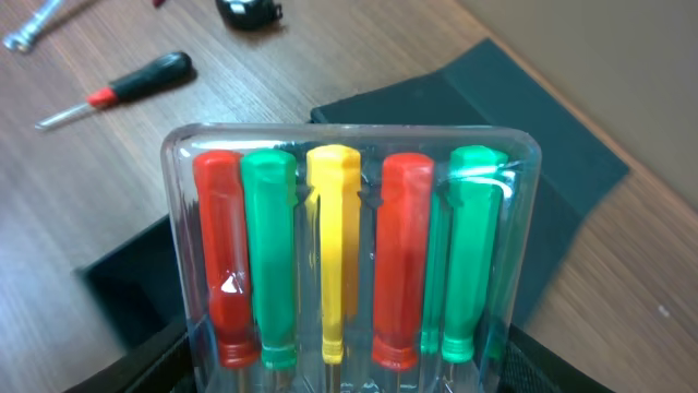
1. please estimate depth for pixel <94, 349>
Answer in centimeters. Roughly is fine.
27 cm
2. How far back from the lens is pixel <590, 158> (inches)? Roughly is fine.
14 in
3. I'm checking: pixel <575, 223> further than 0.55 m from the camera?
no
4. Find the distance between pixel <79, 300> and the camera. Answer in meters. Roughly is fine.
0.28 m
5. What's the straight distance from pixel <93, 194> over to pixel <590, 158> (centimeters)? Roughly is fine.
46 cm
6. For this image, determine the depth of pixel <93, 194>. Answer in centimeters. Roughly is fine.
30 cm
